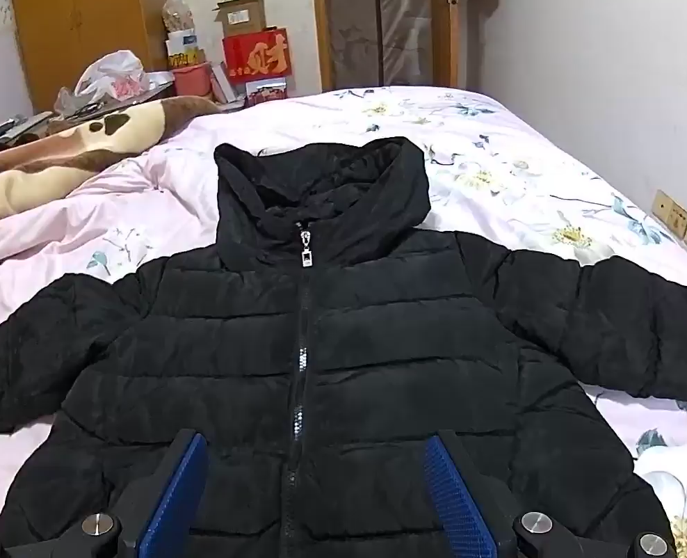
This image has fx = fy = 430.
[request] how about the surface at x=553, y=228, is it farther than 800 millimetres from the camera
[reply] No.
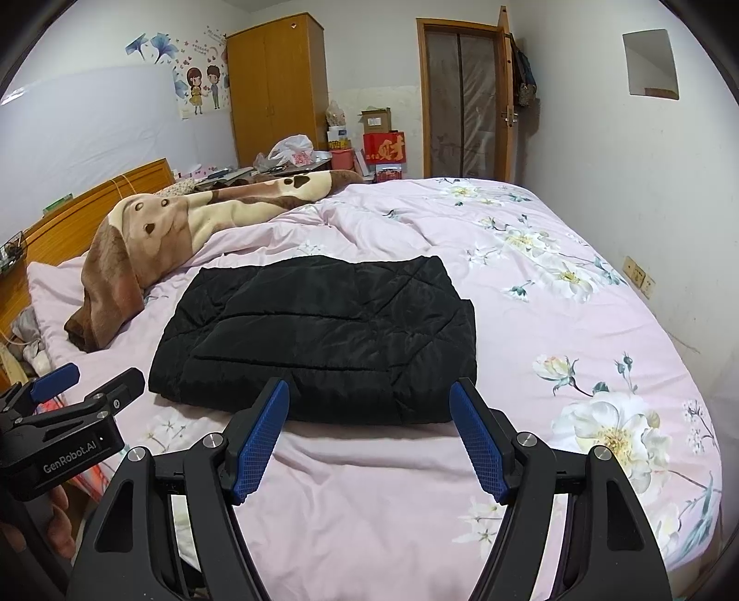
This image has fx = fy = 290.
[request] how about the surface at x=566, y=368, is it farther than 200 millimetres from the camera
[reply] Yes.
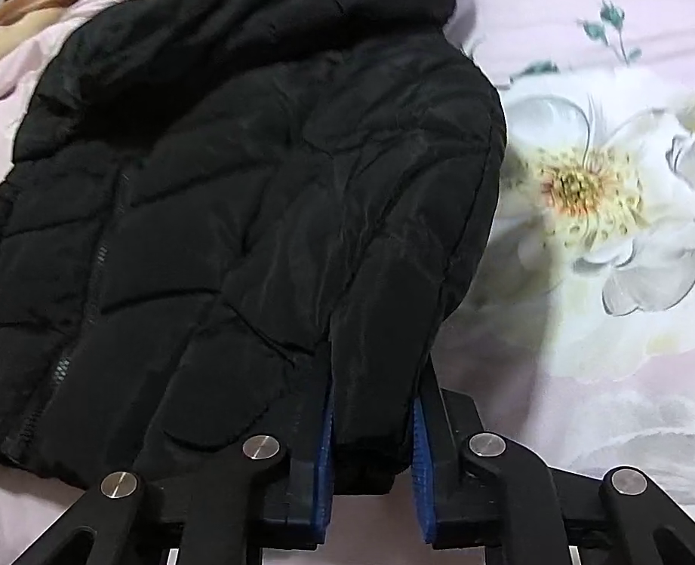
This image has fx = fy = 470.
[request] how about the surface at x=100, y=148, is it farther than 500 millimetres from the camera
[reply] No.
